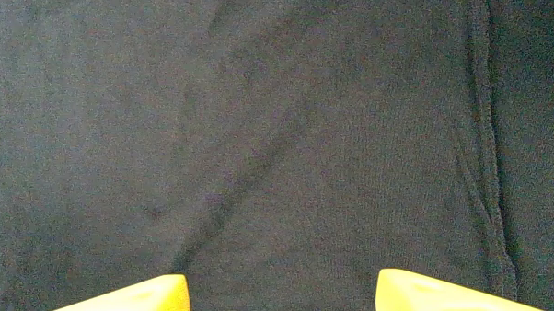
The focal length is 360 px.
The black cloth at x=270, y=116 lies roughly 13.6cm from the fingertips.
